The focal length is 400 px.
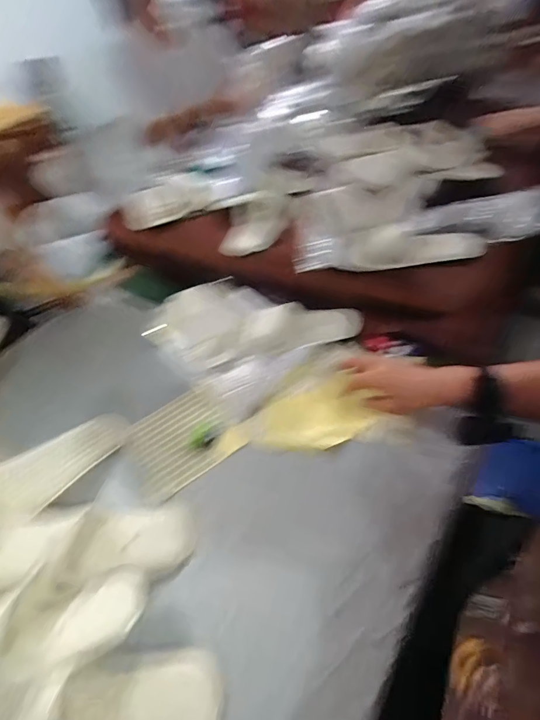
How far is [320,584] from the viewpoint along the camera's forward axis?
0.505 m

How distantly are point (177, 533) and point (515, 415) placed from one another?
46.3 centimetres

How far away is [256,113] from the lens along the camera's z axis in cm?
130.6

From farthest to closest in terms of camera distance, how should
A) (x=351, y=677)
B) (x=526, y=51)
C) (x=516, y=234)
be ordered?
1. (x=526, y=51)
2. (x=516, y=234)
3. (x=351, y=677)

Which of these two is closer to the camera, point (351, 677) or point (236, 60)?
point (351, 677)

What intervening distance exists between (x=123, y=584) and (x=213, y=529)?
12.5 cm

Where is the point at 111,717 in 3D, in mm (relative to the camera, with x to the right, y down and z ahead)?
(-164, 371, 414)

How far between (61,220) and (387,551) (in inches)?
53.65

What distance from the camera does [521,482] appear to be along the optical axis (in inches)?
26.54

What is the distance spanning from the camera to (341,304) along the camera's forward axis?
774mm

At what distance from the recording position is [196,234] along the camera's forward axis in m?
0.917

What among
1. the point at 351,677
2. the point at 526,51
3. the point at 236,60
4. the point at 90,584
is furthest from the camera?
the point at 236,60

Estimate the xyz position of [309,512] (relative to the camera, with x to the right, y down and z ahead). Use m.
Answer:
(0.055, 0.212, 0.555)

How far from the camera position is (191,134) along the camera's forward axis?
4.069 feet

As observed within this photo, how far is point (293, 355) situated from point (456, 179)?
1.695 feet

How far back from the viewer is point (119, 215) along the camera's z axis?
3.464 feet

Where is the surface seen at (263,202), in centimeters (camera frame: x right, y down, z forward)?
(-1.5, -34.6, 87.8)

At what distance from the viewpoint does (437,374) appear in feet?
1.688

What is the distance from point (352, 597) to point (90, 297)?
0.824 meters

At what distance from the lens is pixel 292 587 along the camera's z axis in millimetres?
508

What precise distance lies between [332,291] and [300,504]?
1.262ft

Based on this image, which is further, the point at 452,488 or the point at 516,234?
the point at 516,234

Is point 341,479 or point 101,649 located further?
point 341,479
